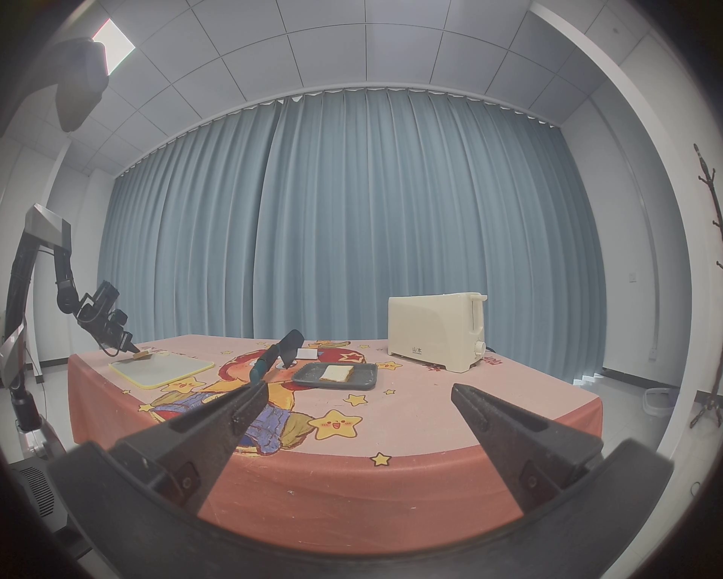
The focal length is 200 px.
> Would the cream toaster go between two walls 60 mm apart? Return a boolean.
False
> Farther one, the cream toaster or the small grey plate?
cream toaster
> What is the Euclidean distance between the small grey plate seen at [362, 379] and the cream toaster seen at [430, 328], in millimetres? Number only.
178
